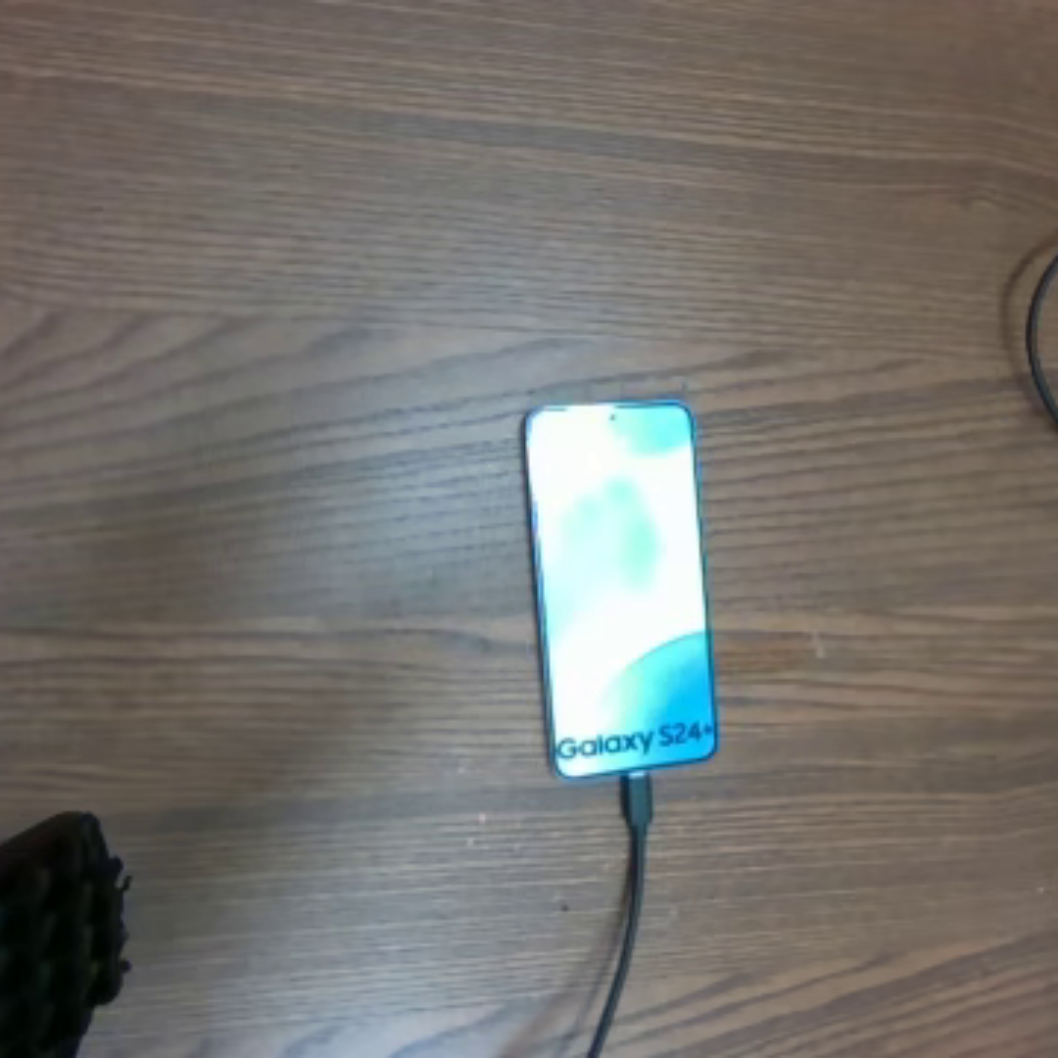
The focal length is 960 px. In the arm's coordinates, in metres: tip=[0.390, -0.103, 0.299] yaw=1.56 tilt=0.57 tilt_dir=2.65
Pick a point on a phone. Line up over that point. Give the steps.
Phone: pixel (627, 674)
Where the gripper would land: (358, 641)
Gap right in the image: about 0.113 m
Gap up in the image: about -0.015 m
Image right, in the arm's axes = (cos(yaw), sin(yaw)) = (cos(1.56), sin(1.56)) = (0.011, 1.000)
Image up, in the arm's axes = (-sin(yaw), cos(yaw)) = (-1.000, 0.011)
Move = gap right * image right + gap up * image up = 0.113 * (0.011, 1.000) + (-0.015) * (-1.000, 0.011) = (0.016, 0.113) m
New position = tip + move = (0.390, -0.103) + (0.016, 0.113) = (0.406, 0.010) m
Length of the move = sqrt(0.016^2 + 0.113^2) = 0.114 m
Lined up to begin with (within 0.02 m)? 0.114 >= 0.02, so no
